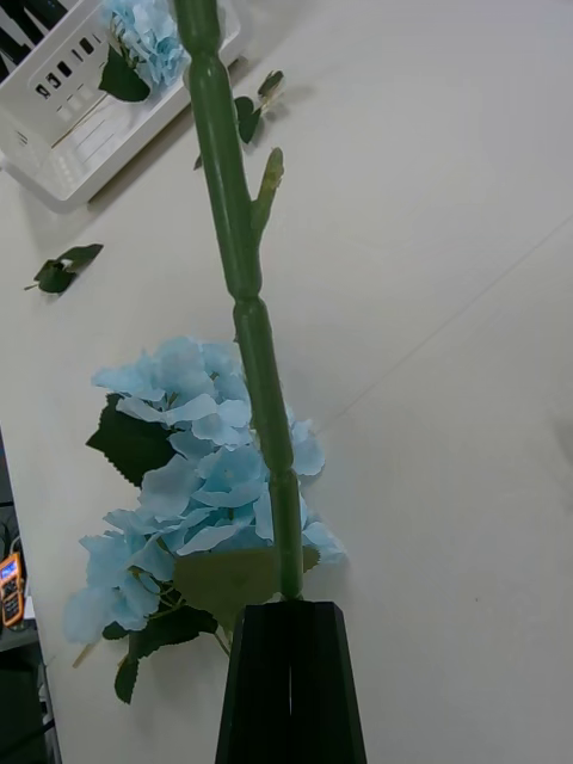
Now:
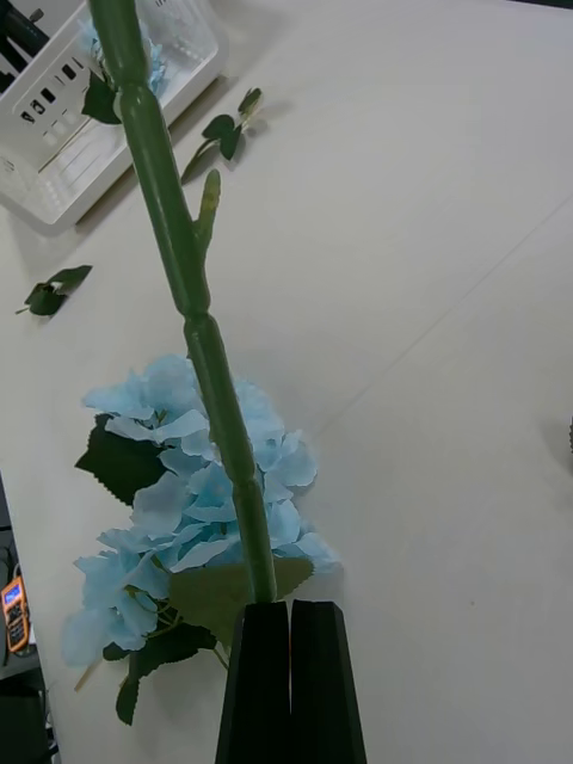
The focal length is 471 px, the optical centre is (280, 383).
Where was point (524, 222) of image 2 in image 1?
[547, 220]
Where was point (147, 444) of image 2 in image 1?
[157, 426]
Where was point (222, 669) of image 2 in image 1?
[223, 654]
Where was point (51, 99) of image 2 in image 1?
[68, 73]
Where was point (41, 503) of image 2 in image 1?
[44, 480]
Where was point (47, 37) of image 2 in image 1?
[65, 9]
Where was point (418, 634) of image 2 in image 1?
[421, 628]
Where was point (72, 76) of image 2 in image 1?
[89, 51]
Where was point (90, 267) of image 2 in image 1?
[101, 247]
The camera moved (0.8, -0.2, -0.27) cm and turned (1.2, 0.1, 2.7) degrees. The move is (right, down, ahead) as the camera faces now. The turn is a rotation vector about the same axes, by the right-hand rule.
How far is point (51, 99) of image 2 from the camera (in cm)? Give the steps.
Same point in image 1: (68, 73)
Lens distortion: small
Corrected for the turn = (68, 73) rotated by (-1.2, -0.1, -2.7) degrees = (56, 97)
Parallax in x = 56 − 51 = 5 px, too small to triangulate
Depth by eye ≈ 74.9 cm
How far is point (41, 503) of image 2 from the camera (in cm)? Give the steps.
Same point in image 1: (44, 480)
Lens distortion: small
Corrected for the turn = (44, 480) rotated by (-1.2, -0.1, -2.7) degrees = (47, 502)
Parallax in x = 47 − 41 = 6 px, too small to triangulate
Depth by eye ≈ 48.7 cm
